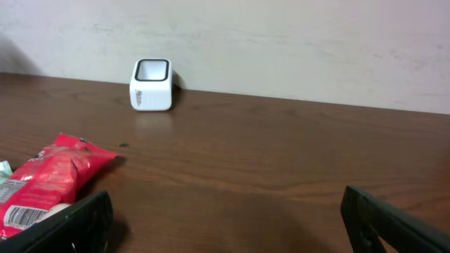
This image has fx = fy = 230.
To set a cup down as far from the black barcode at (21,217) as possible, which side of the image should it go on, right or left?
right
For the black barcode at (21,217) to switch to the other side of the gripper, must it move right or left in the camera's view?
right
